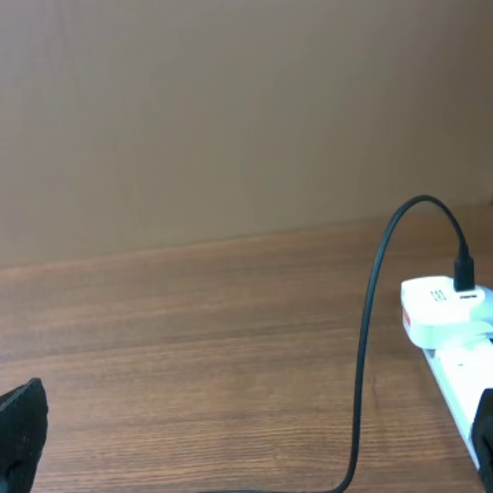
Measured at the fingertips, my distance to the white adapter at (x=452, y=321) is 26.8 centimetres.
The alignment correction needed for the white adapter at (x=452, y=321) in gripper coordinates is 13.8 centimetres right and 11.3 centimetres down.
